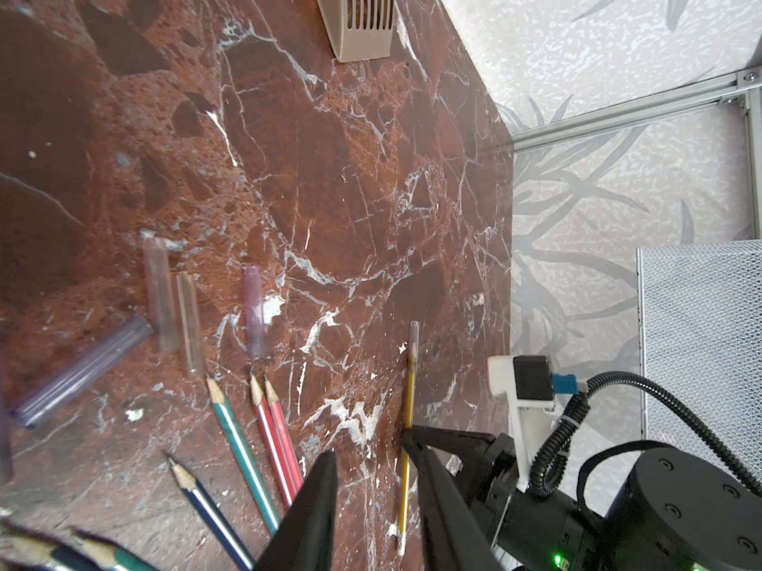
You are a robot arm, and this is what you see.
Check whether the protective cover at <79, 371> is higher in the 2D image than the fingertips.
Yes.
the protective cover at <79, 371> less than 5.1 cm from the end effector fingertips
No.
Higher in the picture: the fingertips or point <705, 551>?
The fingertips.
